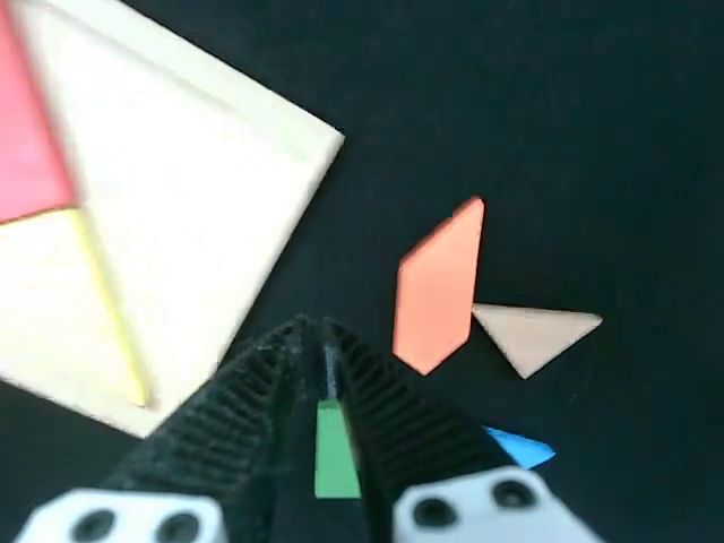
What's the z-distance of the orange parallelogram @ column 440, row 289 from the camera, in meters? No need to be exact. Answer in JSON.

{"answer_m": 0.18}

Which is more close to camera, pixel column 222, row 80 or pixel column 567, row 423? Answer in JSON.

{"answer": "pixel column 222, row 80"}

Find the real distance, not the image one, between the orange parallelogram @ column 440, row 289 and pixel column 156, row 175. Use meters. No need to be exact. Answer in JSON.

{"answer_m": 0.10}

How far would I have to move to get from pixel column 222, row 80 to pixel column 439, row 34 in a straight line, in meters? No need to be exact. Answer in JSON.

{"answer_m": 0.07}

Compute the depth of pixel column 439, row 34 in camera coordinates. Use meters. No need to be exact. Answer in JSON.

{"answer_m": 0.17}

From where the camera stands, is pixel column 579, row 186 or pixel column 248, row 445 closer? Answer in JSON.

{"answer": "pixel column 248, row 445"}

